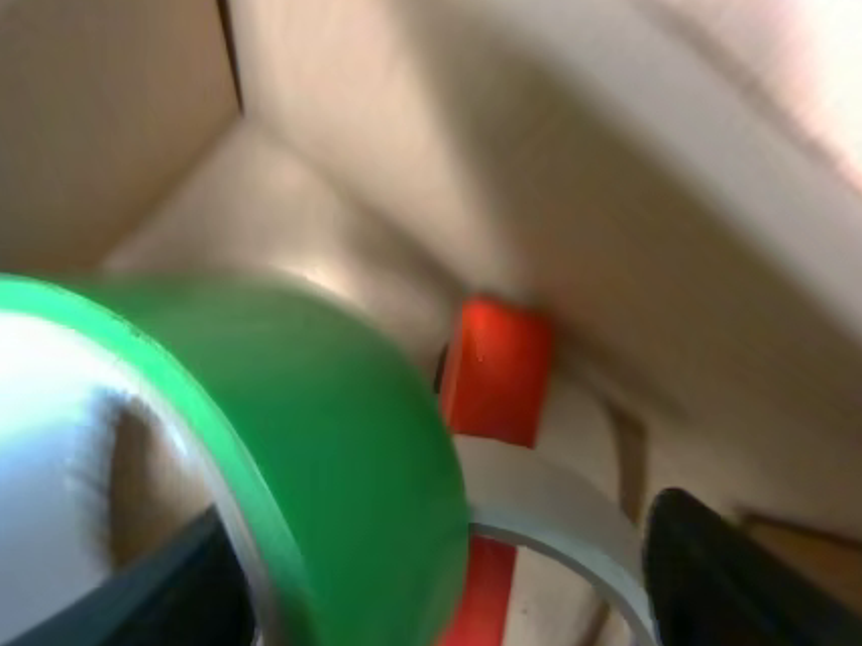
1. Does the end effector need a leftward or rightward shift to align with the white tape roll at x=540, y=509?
right
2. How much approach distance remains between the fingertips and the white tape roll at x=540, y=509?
2.1 cm
